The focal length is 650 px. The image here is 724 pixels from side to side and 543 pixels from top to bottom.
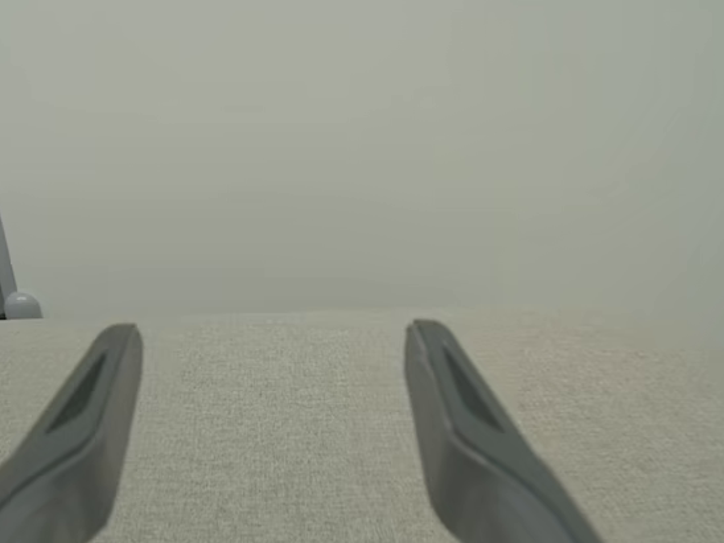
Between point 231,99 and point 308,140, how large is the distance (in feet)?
0.279

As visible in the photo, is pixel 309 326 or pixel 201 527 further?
pixel 309 326

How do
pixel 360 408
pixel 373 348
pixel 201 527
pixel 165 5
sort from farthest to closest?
pixel 165 5 > pixel 373 348 > pixel 360 408 > pixel 201 527

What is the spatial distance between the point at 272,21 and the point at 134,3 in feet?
0.419

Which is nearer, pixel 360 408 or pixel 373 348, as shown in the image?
pixel 360 408

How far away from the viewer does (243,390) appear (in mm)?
346

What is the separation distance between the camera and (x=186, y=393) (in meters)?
0.340

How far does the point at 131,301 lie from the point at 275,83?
0.940 feet

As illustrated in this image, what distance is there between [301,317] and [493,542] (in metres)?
0.352

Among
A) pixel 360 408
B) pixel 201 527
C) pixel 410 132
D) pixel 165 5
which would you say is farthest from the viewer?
pixel 410 132

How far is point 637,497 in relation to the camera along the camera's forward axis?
0.292 m

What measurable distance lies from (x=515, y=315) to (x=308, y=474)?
0.676 ft

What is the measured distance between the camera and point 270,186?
2.153 feet

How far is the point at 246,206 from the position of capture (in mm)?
664

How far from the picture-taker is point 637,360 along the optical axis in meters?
0.399

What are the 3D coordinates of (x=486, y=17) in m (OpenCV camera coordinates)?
(0.113, -0.233, 0.608)

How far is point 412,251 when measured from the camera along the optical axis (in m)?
0.710

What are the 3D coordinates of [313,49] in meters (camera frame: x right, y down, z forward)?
(-0.045, -0.207, 0.600)

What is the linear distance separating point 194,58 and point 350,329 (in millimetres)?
329

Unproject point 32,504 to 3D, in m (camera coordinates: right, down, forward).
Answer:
(-0.037, 0.026, 0.070)

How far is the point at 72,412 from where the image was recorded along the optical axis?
0.084m

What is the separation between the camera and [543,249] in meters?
0.726

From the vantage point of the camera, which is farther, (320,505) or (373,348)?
(373,348)
